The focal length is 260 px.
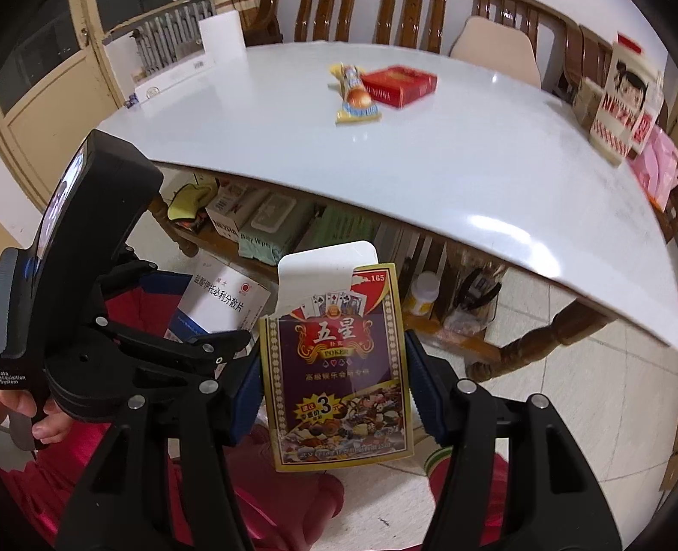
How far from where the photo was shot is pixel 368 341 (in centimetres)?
9.9

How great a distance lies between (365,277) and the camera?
4.19 inches

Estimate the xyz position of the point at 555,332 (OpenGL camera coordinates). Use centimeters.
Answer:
(30.8, -8.4, -27.5)

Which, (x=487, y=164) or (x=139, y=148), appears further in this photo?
(x=139, y=148)

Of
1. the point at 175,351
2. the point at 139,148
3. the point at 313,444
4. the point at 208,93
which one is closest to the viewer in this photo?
the point at 313,444

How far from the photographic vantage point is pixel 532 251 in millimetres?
133

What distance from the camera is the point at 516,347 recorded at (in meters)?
0.375

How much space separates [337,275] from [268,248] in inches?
14.89

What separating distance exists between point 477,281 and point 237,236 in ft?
1.565

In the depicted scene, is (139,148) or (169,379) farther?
(139,148)

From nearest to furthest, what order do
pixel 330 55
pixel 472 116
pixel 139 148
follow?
pixel 472 116
pixel 139 148
pixel 330 55

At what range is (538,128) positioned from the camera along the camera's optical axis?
0.208m

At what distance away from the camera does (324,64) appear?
1.014 ft

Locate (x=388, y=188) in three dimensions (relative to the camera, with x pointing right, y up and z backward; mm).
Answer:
(31, 56, -161)

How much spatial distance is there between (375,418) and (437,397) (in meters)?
0.031

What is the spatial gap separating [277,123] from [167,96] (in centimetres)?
35.5

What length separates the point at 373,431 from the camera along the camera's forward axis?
0.290 ft

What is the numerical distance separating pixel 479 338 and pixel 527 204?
0.361m

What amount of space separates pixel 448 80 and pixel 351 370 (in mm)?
381

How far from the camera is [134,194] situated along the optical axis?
0.200ft

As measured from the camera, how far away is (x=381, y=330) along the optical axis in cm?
10.0

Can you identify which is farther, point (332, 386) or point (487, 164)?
point (487, 164)

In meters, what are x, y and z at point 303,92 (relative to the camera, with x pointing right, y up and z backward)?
(-0.040, 0.206, -0.245)
